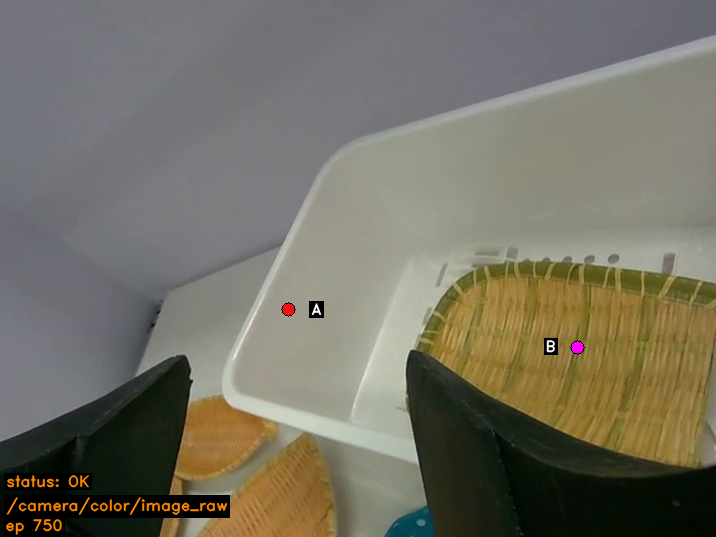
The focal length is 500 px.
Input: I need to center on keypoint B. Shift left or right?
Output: Right, I think.
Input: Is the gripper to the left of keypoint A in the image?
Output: No
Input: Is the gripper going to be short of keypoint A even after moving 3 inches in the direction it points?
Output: Yes
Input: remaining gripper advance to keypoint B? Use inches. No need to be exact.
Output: About 5 inches along the axis.
